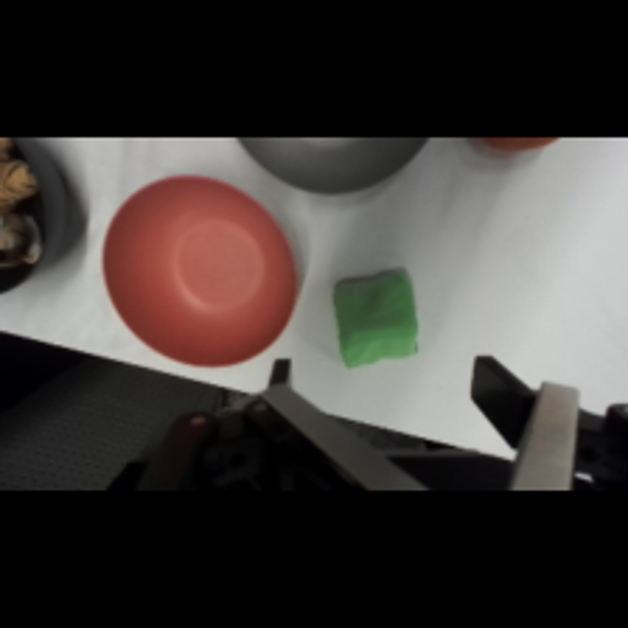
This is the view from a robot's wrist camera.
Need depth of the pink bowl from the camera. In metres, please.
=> 0.361m.
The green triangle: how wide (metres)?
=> 0.076m.
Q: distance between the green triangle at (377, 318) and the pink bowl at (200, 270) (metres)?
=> 0.192m.
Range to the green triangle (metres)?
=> 0.327m.
